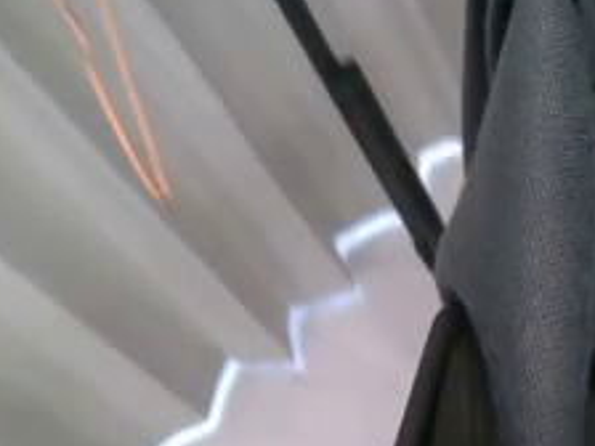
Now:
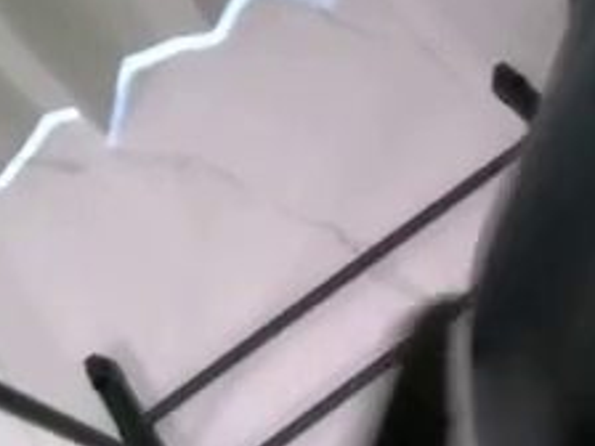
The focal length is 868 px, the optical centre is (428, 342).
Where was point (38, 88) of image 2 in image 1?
out of view
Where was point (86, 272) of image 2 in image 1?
out of view
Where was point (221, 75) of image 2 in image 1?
out of view
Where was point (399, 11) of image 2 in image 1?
[360, 356]
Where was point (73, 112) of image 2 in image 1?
out of view
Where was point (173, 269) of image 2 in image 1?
out of view
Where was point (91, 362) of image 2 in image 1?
out of view
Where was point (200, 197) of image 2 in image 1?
out of view
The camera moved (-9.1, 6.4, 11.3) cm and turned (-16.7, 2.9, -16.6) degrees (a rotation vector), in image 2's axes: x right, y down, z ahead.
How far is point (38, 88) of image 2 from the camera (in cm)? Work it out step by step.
In image 1: out of view, so can't triangulate
Depth ≈ 133.3 cm
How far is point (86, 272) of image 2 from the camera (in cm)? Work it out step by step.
In image 1: out of view, so can't triangulate
Depth ≈ 129.1 cm
